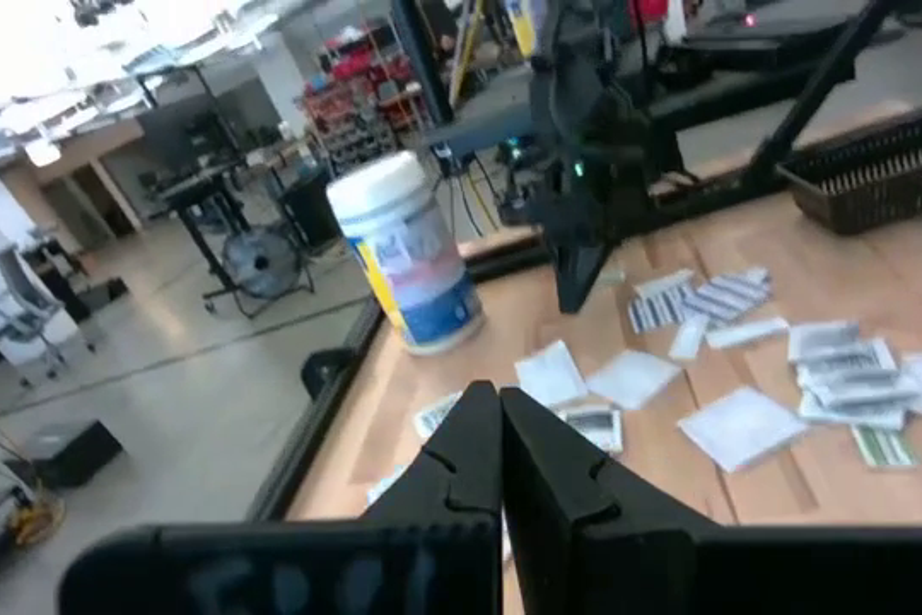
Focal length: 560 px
[request] How close are the fingertips to the small green-striped strip, distance-wise? (in cm)
[reply] Around 32.5 centimetres to the small green-striped strip.
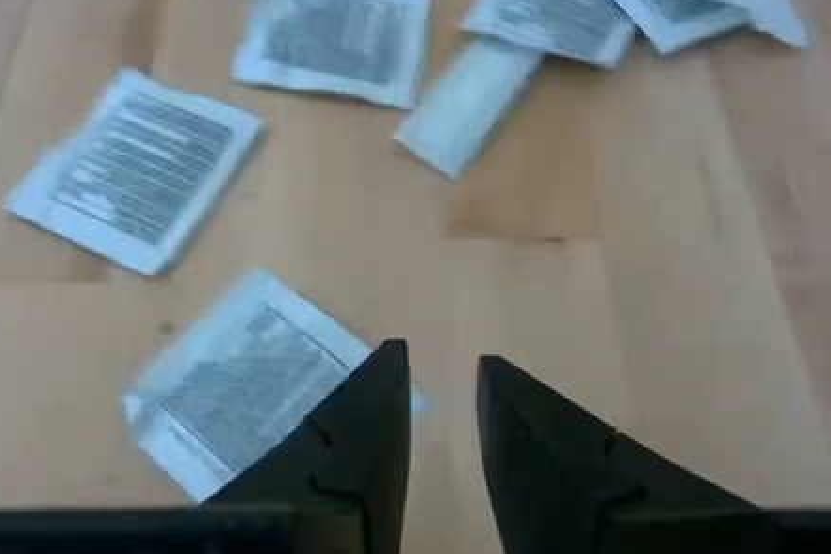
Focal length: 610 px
[request] How close are the fingertips to the white square packet at (338, 23), distance-wise? (in cm)
[reply] Around 13.1 centimetres to the white square packet at (338, 23).
